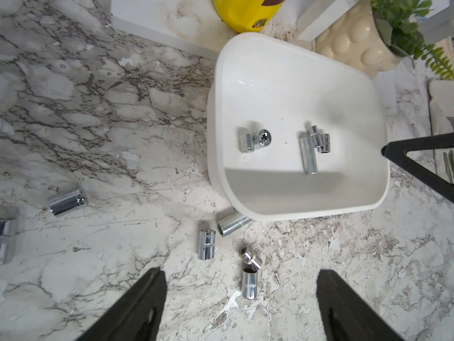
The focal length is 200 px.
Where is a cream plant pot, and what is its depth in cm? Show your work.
Position in the image: (351, 43)
Edge pixels: (340, 17), (370, 76)
Span in pixels = sqrt((370 - 340)^2 + (76 - 17)^2) = 66 px
True span ≈ 8.2 cm
Depth = focal length * true span / span in pixels = 200 * 8.2 / 66 = 24.8 cm
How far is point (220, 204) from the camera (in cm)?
23.1
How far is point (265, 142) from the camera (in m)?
0.240
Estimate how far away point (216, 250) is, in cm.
22.3
